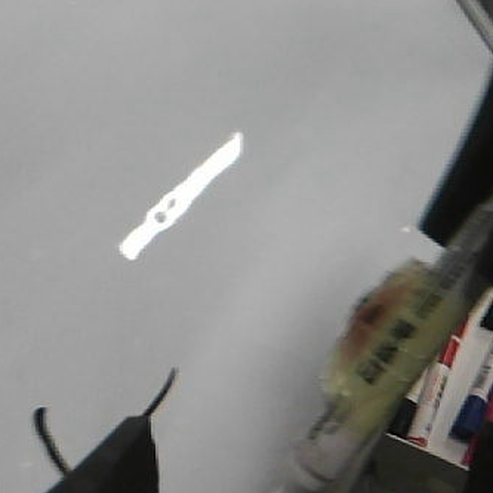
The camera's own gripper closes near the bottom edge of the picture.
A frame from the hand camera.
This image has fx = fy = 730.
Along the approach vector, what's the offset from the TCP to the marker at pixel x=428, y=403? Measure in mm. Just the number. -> 358
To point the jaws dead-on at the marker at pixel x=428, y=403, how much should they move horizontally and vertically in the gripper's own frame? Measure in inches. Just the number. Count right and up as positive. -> [+3.5, -8.1]
